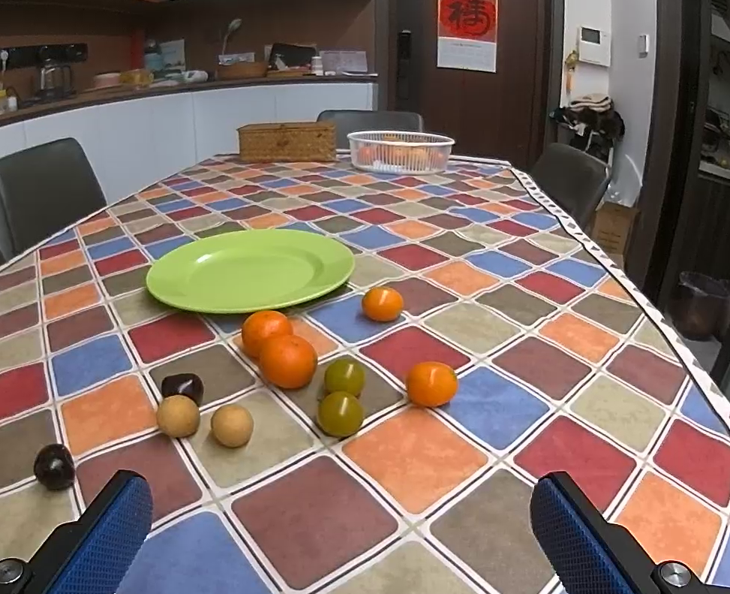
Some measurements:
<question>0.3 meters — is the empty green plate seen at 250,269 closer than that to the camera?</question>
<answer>No</answer>
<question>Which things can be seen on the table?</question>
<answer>Small round fruits, a plate, a woven box and a white basket</answer>
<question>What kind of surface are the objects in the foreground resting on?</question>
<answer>A table with a multicoloured checked tablecloth</answer>
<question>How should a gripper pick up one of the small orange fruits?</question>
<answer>Close gently around its sides so that it isn't squashed and doesn't roll away.</answer>
